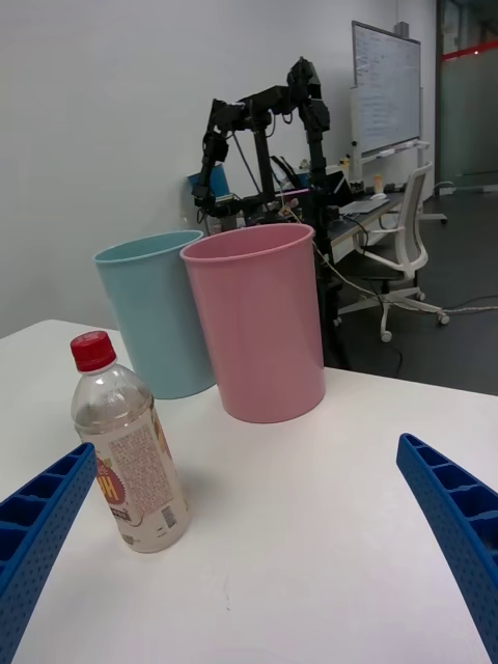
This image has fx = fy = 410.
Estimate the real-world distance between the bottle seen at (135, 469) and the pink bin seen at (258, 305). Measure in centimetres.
My estimate is 21.1 cm.
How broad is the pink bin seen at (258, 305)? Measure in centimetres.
Somewhere near 14.0 cm.
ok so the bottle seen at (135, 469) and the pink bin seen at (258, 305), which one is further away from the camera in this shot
The pink bin lies farther out.
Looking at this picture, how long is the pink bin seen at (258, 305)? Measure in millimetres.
267 mm.
